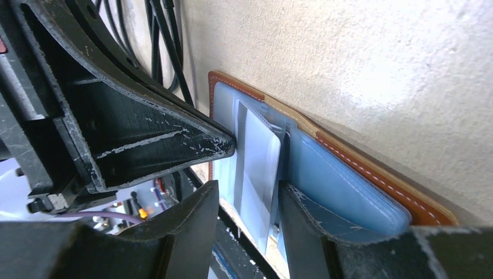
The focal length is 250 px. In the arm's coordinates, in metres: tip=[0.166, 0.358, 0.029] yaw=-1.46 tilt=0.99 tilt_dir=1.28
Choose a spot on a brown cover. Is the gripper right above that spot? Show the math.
Brown cover: pixel (430, 214)
Spot straight below the gripper: (259, 182)
Error right in the image: about 0.082 m
Error up in the image: about 0.031 m (measured in the arm's xy plane; from this camera angle, the point appears below the landing spot)
Image right, in the arm's axes = (cos(yaw), sin(yaw)) = (cos(-1.46), sin(-1.46)) = (0.111, -0.994)
Image up, in the arm's axes = (-sin(yaw), cos(yaw)) = (0.994, 0.111)
Move = error right * image right + error up * image up = 0.082 * (0.111, -0.994) + 0.031 * (0.994, 0.111) = (0.040, -0.078) m
Target = tip + move = (0.166, 0.358) + (0.040, -0.078) = (0.206, 0.280) m
Length of the move = sqrt(0.040^2 + (-0.078)^2) = 0.088 m
Lined up (within 0.02 m)? 0.088 >= 0.02, so no
